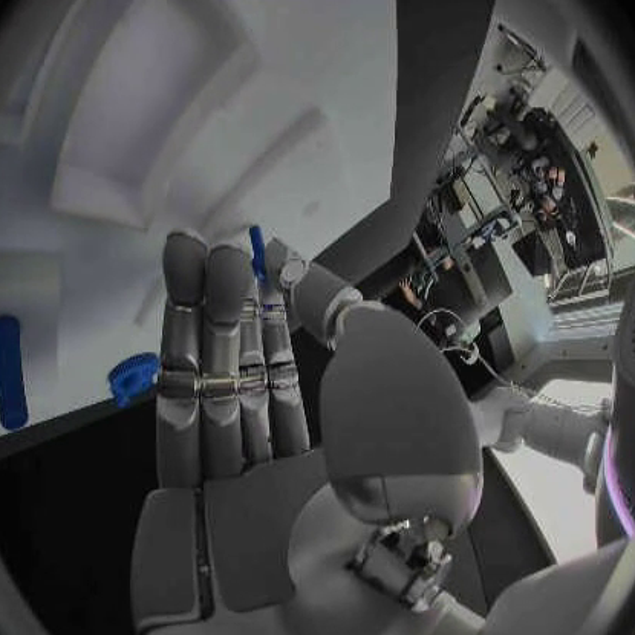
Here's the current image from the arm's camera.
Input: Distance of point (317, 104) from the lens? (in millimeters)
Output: 86mm
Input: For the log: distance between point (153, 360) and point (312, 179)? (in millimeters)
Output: 214mm
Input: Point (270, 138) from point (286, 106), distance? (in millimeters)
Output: 16mm
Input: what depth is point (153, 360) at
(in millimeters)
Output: 179mm
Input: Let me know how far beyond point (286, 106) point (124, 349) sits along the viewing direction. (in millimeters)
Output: 61mm
